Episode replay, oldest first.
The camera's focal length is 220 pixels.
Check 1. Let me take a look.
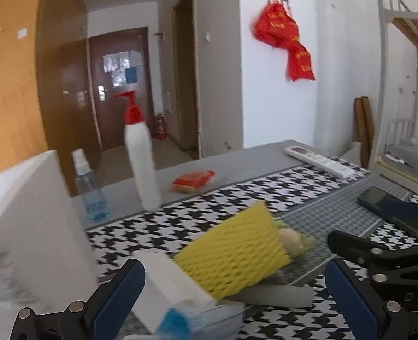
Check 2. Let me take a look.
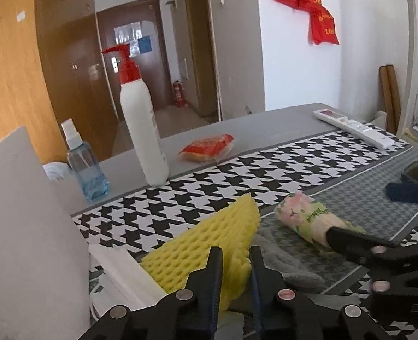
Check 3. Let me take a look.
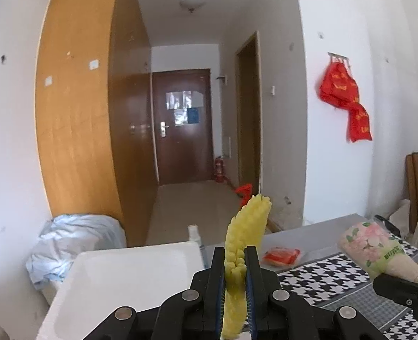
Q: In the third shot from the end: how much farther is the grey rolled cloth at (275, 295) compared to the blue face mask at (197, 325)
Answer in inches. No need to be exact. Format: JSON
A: {"answer_in": 3}
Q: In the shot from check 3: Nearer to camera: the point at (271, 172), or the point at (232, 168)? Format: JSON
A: {"answer": "point at (271, 172)"}
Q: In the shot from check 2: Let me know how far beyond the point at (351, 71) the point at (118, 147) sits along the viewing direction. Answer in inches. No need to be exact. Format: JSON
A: {"answer_in": 44}
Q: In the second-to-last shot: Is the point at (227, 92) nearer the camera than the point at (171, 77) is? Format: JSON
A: {"answer": true}
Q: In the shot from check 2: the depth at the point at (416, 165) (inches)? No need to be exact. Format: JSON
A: {"answer_in": 9}
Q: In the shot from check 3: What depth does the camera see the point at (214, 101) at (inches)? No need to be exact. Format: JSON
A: {"answer_in": 149}
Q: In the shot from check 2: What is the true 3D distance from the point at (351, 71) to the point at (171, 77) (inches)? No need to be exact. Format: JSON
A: {"answer_in": 112}
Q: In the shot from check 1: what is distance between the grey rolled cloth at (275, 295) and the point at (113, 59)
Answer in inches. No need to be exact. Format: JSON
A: {"answer_in": 153}
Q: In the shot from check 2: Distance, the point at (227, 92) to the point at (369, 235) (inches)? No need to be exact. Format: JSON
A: {"answer_in": 75}
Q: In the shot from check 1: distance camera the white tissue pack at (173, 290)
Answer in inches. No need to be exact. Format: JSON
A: {"answer_in": 6}
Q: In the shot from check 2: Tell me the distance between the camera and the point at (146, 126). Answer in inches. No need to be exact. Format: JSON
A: {"answer_in": 10}
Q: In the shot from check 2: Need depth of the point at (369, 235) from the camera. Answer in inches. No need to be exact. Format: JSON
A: {"answer_in": 4}
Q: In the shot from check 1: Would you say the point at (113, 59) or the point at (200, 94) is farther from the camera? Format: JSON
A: {"answer": "point at (113, 59)"}
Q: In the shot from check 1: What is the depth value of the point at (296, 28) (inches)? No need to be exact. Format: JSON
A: {"answer_in": 46}
